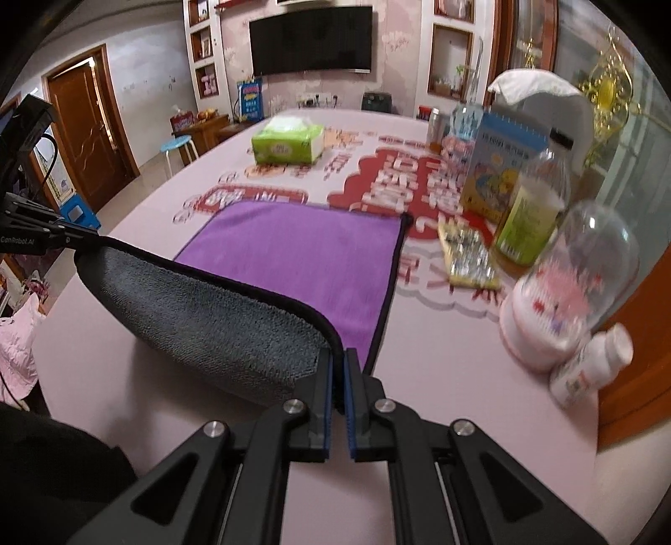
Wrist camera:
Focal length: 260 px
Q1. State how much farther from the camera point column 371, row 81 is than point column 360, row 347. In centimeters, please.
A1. Roughly 134.7 cm.

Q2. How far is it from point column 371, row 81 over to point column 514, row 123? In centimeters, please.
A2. Roughly 197.8 cm.

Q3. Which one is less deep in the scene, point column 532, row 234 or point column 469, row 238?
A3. Point column 532, row 234.

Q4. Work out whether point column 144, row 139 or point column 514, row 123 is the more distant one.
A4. Point column 144, row 139.

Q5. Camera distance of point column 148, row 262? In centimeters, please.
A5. Roughly 16.7 cm.

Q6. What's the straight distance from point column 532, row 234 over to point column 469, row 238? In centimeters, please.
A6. Roughly 10.0 cm.

